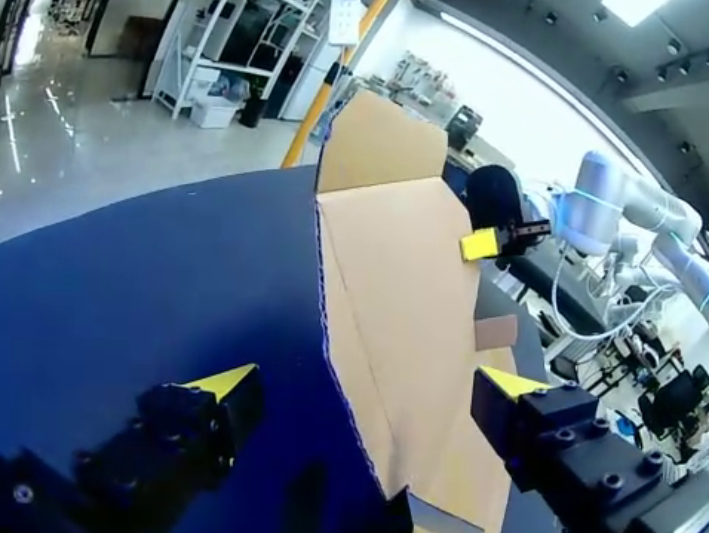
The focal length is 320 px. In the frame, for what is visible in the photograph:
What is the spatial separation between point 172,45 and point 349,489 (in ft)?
11.272

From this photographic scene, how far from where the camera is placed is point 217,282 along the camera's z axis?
30.9 centimetres

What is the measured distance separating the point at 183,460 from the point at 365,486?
8.52 inches

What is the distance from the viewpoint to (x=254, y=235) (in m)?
0.402

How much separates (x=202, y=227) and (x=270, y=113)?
3727 mm

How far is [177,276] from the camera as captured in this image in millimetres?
285

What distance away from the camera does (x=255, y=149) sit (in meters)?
2.644

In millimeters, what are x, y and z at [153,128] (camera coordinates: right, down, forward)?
(-1659, -1106, 1994)

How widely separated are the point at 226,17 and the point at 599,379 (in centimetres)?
415.4

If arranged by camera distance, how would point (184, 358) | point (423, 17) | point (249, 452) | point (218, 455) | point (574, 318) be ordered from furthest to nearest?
point (423, 17)
point (574, 318)
point (184, 358)
point (249, 452)
point (218, 455)

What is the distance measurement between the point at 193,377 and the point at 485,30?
5.006 m

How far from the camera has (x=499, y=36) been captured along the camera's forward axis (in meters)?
3.159

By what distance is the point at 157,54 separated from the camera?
2.047 metres

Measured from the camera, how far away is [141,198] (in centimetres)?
33.5

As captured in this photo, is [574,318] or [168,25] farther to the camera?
[168,25]

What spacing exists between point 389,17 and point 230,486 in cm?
506.1

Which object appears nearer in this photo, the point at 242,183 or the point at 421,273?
the point at 421,273

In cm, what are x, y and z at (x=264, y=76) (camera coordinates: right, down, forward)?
(-103.0, -211.1, 294.0)

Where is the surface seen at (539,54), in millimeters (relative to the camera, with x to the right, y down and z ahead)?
(2502, -2908, 2997)

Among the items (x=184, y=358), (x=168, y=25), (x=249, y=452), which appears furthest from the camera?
(x=168, y=25)

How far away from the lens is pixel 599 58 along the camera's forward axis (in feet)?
8.405

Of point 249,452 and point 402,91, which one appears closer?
point 249,452

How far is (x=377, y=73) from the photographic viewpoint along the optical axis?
4.288 meters
